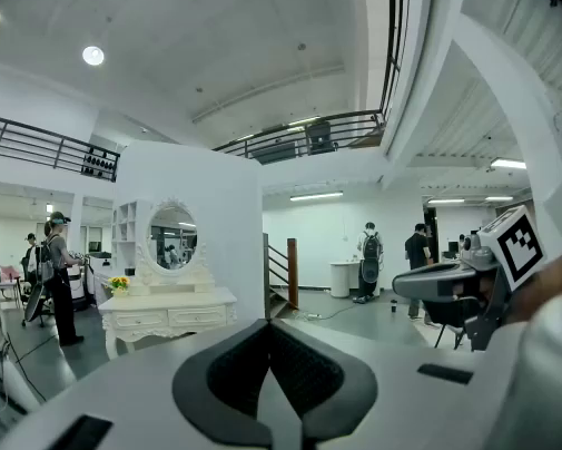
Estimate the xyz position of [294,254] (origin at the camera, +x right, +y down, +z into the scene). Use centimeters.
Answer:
(24.0, 52.2, 295.2)

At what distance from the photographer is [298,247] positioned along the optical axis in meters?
4.238

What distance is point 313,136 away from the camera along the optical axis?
10.829ft

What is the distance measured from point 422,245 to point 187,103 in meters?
7.229

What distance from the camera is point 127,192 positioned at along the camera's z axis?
2.336 metres

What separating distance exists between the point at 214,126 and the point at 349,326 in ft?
24.402

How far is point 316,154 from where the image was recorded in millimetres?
3233

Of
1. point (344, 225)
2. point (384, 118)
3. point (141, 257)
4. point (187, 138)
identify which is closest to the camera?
point (141, 257)

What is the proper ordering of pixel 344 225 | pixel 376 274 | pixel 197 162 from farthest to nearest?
pixel 344 225, pixel 376 274, pixel 197 162

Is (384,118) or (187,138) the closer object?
(384,118)

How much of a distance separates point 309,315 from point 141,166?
3874mm

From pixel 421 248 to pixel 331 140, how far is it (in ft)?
8.768

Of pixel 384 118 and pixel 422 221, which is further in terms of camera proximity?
pixel 422 221

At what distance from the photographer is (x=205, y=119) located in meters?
5.386

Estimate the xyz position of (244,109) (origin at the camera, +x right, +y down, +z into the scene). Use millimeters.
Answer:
(-1220, -4082, 5258)

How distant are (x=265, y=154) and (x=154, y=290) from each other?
334.8 cm

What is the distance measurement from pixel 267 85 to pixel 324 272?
551.5 cm

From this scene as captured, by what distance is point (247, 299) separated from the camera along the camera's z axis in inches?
60.70

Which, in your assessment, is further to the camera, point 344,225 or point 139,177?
point 344,225

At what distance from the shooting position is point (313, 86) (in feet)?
14.470

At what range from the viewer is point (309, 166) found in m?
3.258

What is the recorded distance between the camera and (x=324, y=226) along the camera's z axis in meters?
4.148

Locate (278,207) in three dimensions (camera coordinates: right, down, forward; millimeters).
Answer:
(-58, -469, 4526)
